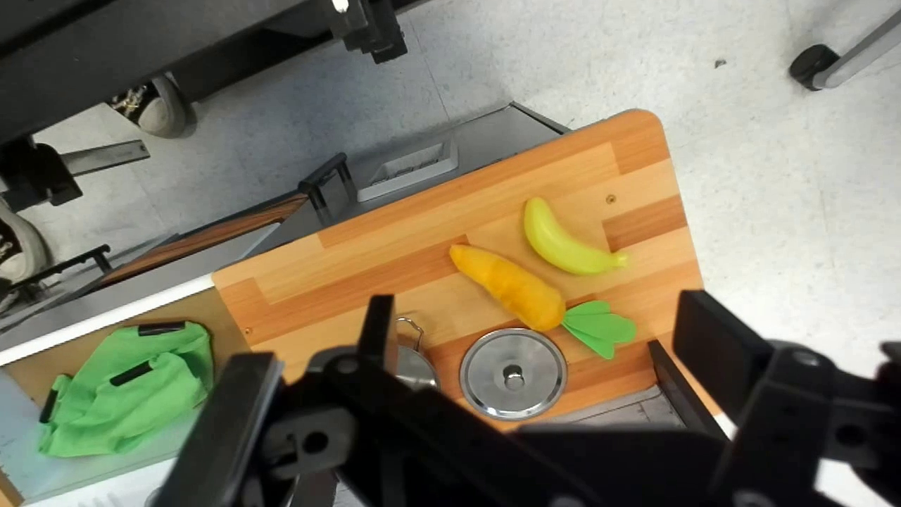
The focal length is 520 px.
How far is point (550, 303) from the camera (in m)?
0.412
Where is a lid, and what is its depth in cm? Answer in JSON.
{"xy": [514, 374], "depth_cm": 45.9}
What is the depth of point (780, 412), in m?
0.091
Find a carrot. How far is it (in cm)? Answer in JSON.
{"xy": [517, 291], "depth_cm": 41.1}
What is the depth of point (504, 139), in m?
0.561
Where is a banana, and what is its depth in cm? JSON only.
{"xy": [563, 248], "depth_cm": 41.8}
